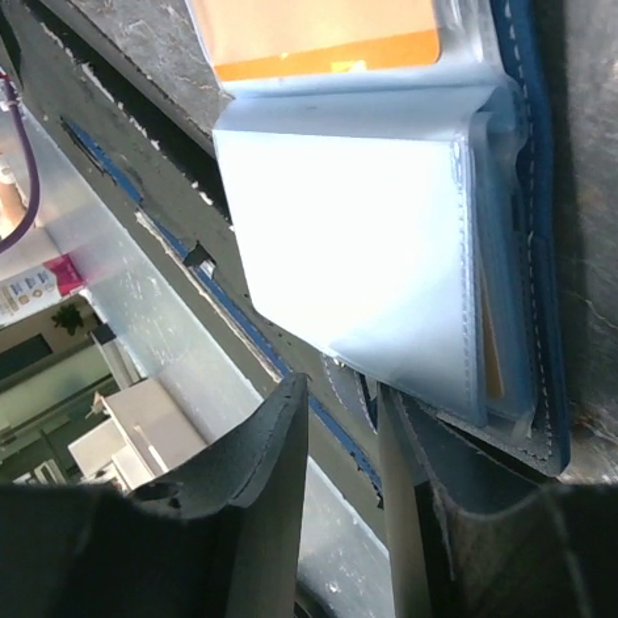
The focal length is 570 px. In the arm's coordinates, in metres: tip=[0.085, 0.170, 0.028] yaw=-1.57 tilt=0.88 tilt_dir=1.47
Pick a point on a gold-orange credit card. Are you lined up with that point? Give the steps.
Gold-orange credit card: at (270, 38)
Where the gripper would land if lowered vertically: (405, 340)
Gap right in the image ≈ -0.030 m
Gap up in the image ≈ 0.076 m
Image right, in the arm's axes = (cos(yaw), sin(yaw)) = (cos(-1.57), sin(-1.57)) = (0.001, -1.000)
Image up, in the arm's axes = (-sin(yaw), cos(yaw)) = (1.000, 0.001)
Move = gap right * image right + gap up * image up = -0.030 * (0.001, -1.000) + 0.076 * (1.000, 0.001) = (0.076, 0.030) m
Target = tip + move = (0.085, 0.170) + (0.076, 0.030) = (0.161, 0.200) m
Distance to move = sqrt(0.076^2 + 0.030^2) = 0.082 m
Lined up (within 0.02 m)? 0.082 >= 0.02, so no
